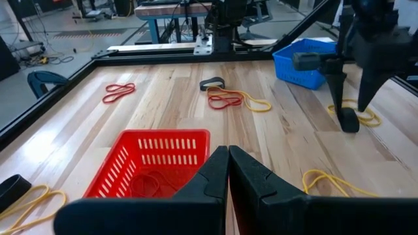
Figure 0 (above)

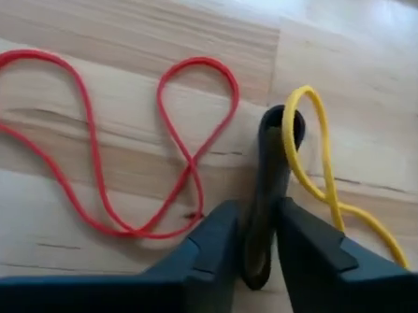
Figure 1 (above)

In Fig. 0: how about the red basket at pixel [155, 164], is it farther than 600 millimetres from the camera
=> no
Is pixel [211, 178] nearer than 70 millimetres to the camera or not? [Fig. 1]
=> no
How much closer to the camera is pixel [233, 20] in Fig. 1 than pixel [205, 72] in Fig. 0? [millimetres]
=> 403 millimetres
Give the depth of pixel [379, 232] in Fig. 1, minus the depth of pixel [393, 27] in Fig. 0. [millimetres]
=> -126 millimetres
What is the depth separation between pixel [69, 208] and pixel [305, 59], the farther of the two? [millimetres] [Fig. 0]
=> about 271 millimetres
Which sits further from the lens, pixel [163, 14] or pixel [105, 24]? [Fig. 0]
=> pixel [105, 24]
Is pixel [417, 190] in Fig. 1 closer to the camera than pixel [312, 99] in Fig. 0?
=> yes
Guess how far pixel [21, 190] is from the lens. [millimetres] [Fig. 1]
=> about 104 millimetres
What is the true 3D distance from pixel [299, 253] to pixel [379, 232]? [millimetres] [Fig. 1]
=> about 64 millimetres
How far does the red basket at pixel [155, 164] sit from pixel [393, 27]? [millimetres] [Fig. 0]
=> about 338 millimetres
